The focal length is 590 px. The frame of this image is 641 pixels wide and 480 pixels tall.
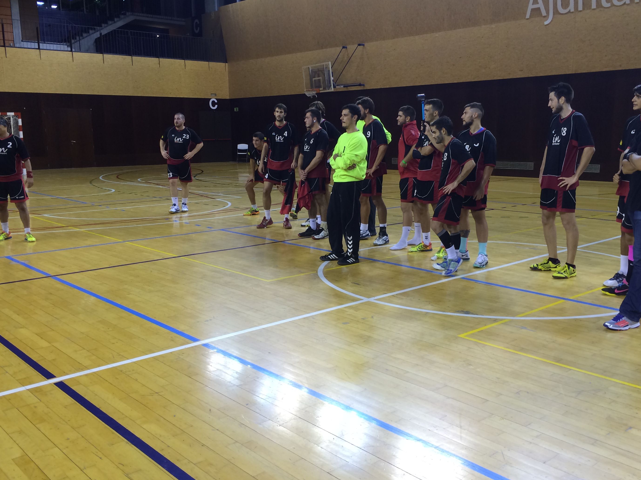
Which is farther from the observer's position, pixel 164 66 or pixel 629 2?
pixel 164 66

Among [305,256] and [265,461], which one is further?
[305,256]

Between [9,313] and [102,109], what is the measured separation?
19.5m

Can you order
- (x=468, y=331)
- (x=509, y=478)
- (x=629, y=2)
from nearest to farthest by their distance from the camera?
(x=509, y=478), (x=468, y=331), (x=629, y=2)

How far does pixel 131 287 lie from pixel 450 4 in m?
14.9

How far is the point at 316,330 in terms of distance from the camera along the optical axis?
14.9ft

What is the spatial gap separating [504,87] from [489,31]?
5.41 ft

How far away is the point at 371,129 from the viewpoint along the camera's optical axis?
7479 millimetres

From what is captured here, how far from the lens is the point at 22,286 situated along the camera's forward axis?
599 centimetres

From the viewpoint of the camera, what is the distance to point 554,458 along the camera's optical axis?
2.71 metres

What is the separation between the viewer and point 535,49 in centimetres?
1582

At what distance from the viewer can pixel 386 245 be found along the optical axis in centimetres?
788

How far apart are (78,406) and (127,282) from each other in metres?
2.85

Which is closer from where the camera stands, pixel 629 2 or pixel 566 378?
pixel 566 378

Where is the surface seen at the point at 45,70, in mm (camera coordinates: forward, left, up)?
(21456, 9752, 6009)

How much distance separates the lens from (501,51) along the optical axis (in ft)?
54.3

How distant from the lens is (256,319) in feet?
16.0

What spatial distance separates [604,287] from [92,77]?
21.4 m

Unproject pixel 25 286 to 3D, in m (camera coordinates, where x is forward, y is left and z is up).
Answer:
(5.99, 2.93, -0.47)

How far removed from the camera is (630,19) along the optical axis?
13.9 metres

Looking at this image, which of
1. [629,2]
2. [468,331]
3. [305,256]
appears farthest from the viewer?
[629,2]

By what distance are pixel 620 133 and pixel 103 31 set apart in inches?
805

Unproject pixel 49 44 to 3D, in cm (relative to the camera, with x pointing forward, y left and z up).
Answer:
(2238, 1001, 725)
